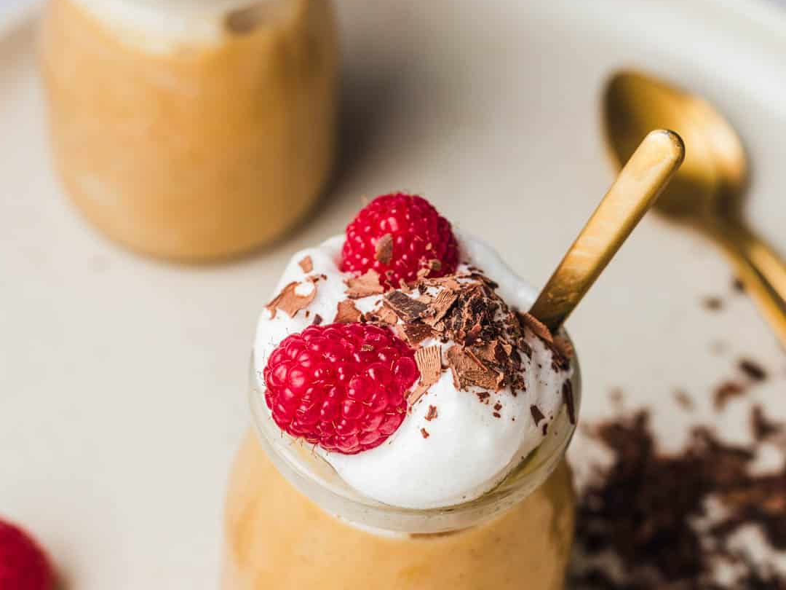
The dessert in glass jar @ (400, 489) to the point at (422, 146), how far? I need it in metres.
About 0.170 m.

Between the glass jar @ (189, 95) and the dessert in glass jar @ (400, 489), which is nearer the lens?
The dessert in glass jar.

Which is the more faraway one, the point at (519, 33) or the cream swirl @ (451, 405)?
The point at (519, 33).

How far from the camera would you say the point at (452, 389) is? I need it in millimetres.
About 392 mm.

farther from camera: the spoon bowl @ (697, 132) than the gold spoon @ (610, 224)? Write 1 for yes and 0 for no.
1

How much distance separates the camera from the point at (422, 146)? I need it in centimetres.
About 55.3 cm.

